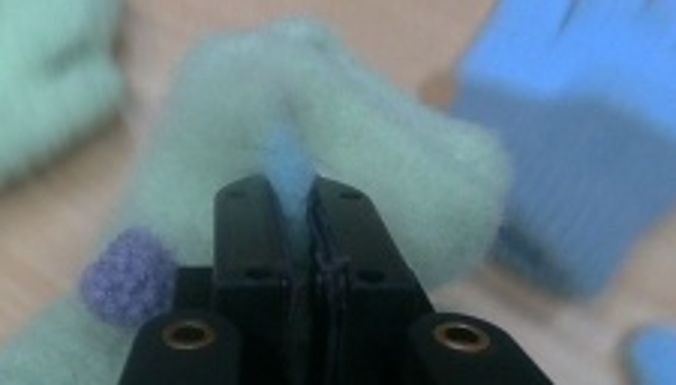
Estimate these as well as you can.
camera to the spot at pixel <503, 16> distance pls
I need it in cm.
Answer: It's about 22.0 centimetres away.
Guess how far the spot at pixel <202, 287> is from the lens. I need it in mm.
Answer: I'd estimate 85 millimetres.
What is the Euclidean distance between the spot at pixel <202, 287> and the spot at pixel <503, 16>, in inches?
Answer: My estimate is 6.5 inches.
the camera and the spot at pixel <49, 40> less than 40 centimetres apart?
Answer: yes
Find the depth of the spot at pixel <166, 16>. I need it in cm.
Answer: Close to 20.5 centimetres.
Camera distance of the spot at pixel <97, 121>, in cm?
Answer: Maybe 16.8 centimetres.
